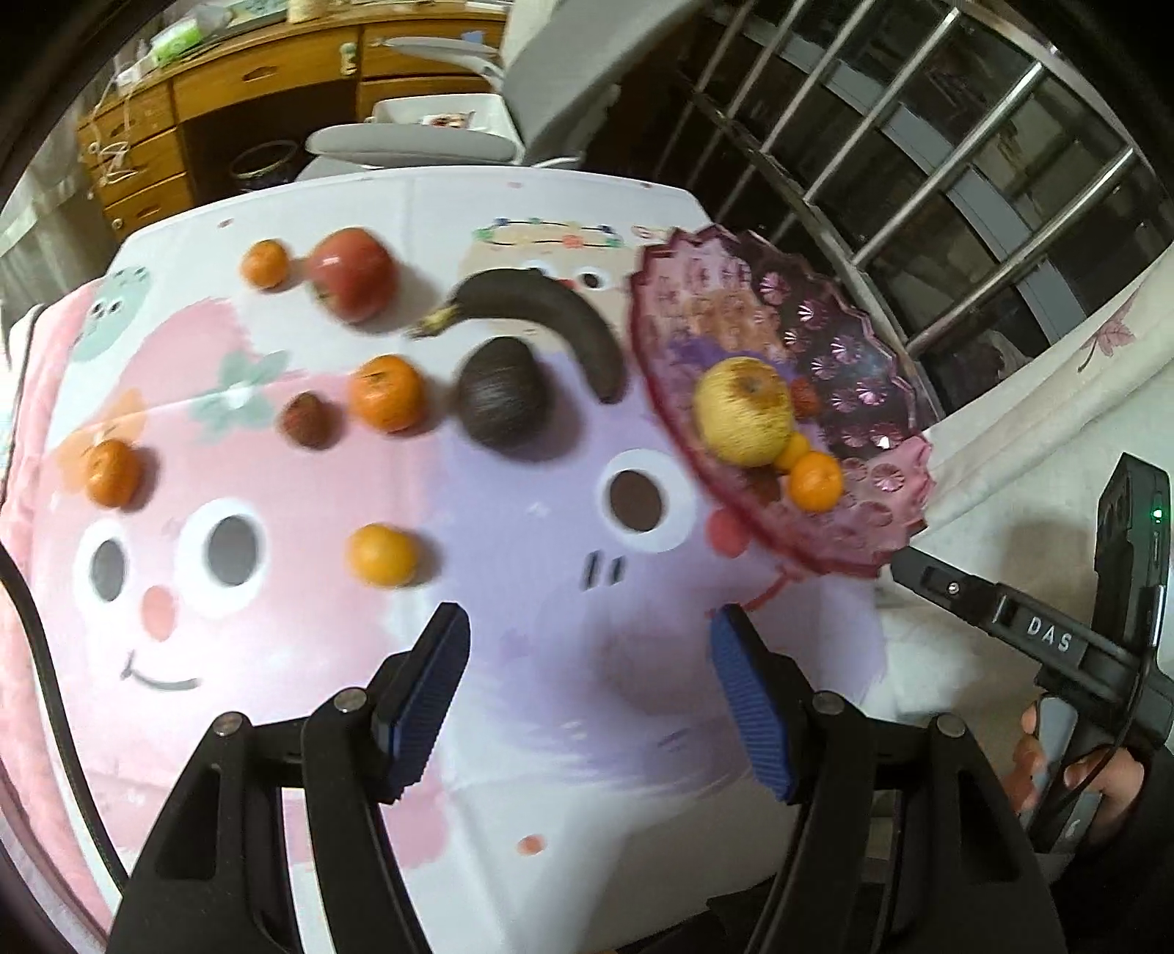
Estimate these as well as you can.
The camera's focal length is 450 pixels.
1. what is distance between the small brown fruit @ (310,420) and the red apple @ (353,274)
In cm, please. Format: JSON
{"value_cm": 9.2}
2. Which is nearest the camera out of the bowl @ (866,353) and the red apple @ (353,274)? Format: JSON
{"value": "red apple"}
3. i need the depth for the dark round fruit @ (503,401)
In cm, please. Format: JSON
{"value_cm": 22.2}
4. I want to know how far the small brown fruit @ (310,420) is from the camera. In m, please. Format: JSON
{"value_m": 0.216}
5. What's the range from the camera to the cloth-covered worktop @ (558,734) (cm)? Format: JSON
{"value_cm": 21.8}
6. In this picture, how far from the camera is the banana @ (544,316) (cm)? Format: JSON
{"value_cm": 29.1}
